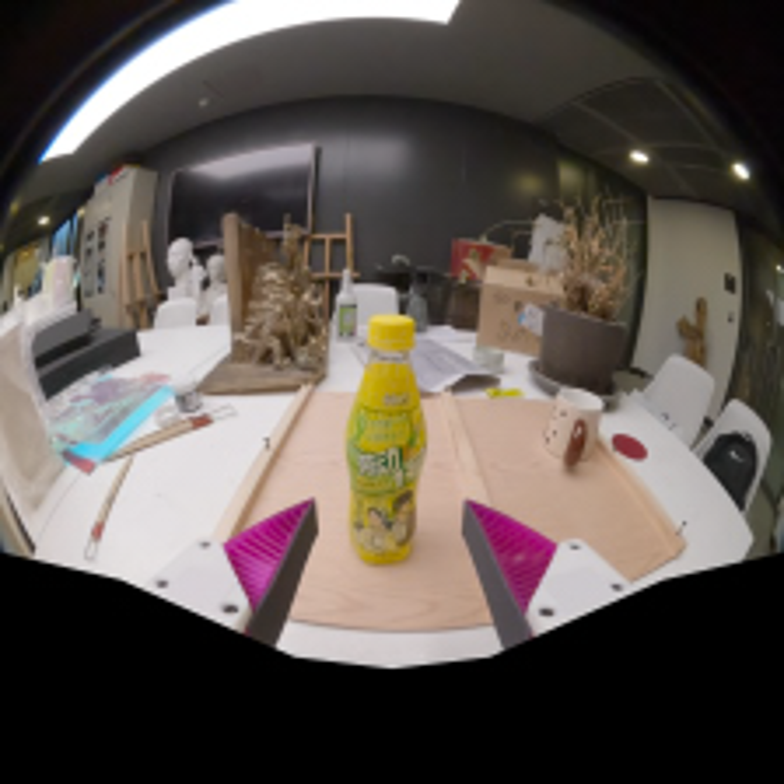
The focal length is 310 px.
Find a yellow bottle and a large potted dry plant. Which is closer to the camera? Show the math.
Yellow bottle: pixel (386, 435), depth ≈ 20.4 cm
Large potted dry plant: pixel (582, 341), depth ≈ 57.3 cm
Comparison: 20.4 < 57.3
Closer: yellow bottle
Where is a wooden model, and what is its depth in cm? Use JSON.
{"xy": [278, 323], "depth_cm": 61.3}
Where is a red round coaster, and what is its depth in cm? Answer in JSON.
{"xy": [631, 446], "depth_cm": 45.6}
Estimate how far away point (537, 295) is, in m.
0.865
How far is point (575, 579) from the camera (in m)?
0.072
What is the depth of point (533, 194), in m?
2.236
